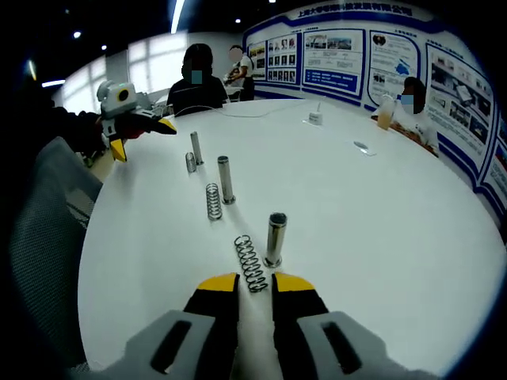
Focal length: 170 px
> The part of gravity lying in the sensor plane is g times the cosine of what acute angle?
About 39°.
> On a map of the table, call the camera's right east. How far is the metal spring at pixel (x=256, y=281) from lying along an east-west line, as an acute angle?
About 72°.
